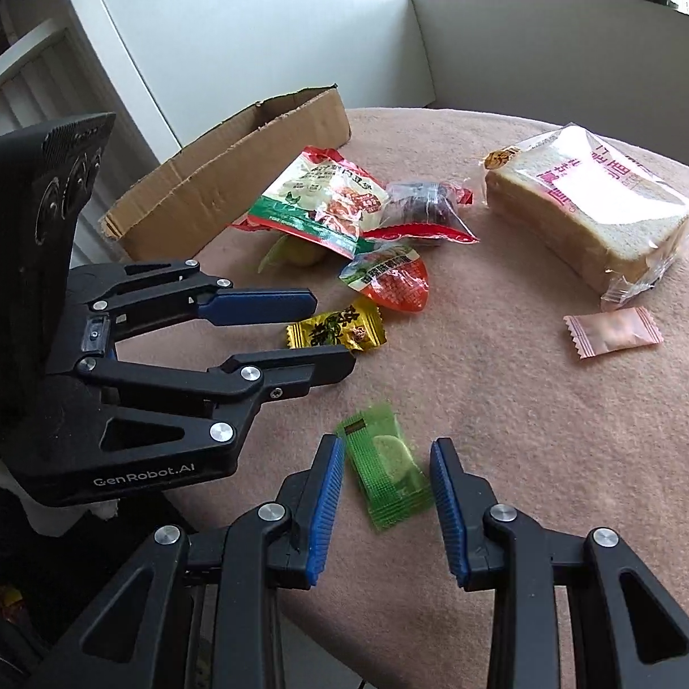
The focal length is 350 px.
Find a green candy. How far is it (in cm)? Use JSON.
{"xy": [390, 470], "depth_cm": 12.3}
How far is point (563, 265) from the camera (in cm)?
15.9
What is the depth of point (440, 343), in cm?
15.2
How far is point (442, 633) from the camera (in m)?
0.09
